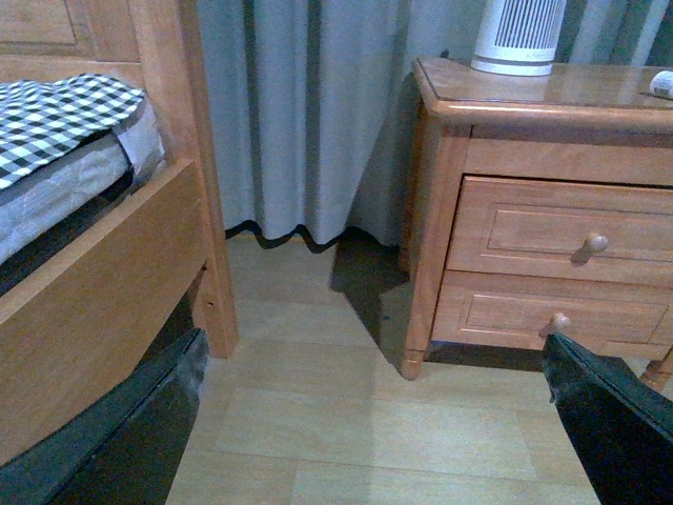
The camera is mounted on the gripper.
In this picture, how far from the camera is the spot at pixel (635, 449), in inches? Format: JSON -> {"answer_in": 2.9}
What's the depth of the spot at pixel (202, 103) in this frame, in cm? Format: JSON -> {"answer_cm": 56.5}
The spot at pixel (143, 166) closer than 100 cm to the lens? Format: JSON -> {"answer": true}
